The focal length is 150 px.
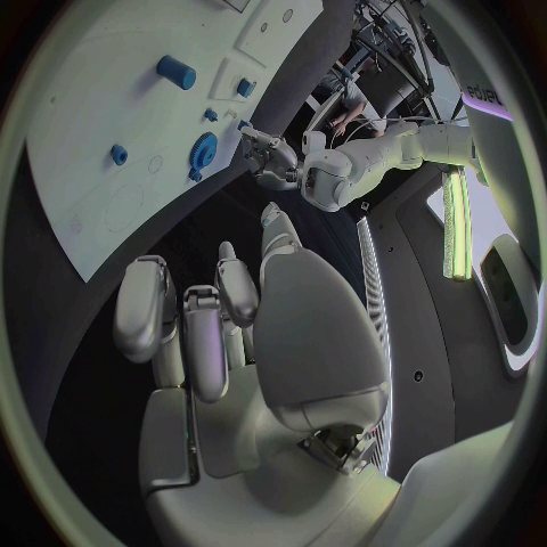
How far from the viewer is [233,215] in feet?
2.530

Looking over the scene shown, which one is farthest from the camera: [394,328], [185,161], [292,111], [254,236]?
[394,328]

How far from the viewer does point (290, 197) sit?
4.280 ft

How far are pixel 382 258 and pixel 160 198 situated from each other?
7.783 ft

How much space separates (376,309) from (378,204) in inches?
76.61

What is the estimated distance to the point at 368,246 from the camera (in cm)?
216.1

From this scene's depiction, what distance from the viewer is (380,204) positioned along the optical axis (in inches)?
95.16

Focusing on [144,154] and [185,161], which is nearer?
[144,154]

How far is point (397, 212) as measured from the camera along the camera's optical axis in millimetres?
1904

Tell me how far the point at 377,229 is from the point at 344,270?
1.348 metres

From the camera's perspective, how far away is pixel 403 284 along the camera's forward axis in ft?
4.351

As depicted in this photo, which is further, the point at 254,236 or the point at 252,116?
the point at 254,236

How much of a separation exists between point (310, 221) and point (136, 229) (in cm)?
139.4

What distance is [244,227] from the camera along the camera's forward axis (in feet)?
2.638

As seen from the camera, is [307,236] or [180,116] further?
[307,236]

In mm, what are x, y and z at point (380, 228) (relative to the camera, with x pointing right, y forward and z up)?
(1842, 2123, 602)

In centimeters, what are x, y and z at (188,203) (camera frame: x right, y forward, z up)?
(-20.0, 33.7, 14.0)

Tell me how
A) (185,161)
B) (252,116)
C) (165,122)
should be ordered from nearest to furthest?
1. (165,122)
2. (185,161)
3. (252,116)

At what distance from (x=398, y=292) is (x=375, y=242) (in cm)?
95.3

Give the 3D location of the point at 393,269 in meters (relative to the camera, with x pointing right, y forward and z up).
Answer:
(1.549, 1.543, 0.042)

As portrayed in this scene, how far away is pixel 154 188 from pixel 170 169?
0.114 feet

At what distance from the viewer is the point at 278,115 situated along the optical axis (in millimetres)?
418

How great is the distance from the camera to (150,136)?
4.66 inches
